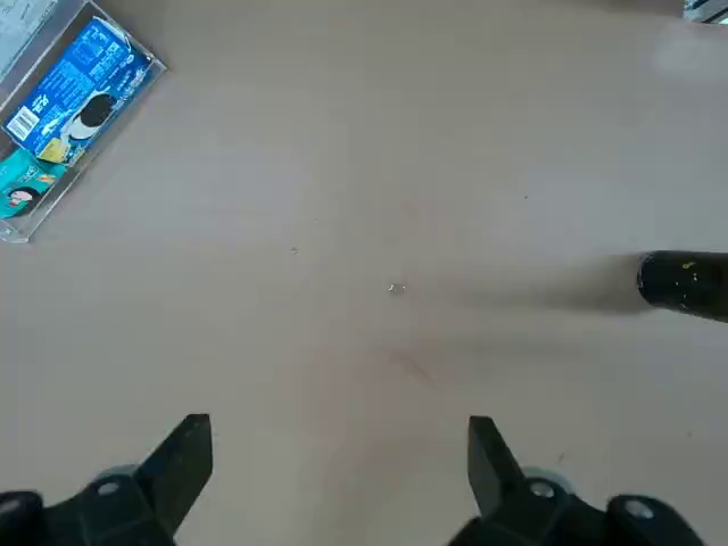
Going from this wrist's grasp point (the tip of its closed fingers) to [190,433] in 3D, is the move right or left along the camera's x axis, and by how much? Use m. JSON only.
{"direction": "left", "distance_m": 0.042}

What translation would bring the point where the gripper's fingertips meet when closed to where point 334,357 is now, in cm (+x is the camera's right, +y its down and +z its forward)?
(-3.6, 6.3, 48.2)

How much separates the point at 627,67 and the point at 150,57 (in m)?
0.650

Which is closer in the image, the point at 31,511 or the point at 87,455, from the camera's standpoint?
the point at 31,511

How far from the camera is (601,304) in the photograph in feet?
2.138

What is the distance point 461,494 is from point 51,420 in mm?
610

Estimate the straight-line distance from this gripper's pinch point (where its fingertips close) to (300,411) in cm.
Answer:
51.5

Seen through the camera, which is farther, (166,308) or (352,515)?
(352,515)

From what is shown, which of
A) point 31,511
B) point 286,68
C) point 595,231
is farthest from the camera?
point 595,231

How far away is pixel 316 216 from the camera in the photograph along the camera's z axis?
0.618 metres

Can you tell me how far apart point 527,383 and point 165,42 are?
0.698 metres

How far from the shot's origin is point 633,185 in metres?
0.637

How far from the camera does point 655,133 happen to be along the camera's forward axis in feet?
2.069

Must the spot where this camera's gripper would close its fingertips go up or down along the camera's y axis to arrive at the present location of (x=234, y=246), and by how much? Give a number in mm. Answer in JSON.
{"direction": "up", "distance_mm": 97}

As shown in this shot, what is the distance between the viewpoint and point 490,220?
0.631 m

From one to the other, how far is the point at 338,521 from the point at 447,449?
0.197 meters

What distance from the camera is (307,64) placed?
0.597 meters

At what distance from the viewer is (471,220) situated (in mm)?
630

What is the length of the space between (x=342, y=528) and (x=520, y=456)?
290 mm

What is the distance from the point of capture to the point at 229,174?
606 millimetres

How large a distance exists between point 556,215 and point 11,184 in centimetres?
71.7

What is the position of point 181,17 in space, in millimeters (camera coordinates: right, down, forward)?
(-246, -349, 582)

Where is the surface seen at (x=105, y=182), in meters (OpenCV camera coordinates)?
(-0.356, -0.132, 0.599)

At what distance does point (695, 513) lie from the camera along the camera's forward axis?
2.269 ft

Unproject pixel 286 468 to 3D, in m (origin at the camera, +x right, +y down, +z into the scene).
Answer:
(-0.118, 0.279, 0.650)

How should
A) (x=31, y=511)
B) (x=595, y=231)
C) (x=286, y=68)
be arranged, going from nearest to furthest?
(x=31, y=511) → (x=286, y=68) → (x=595, y=231)
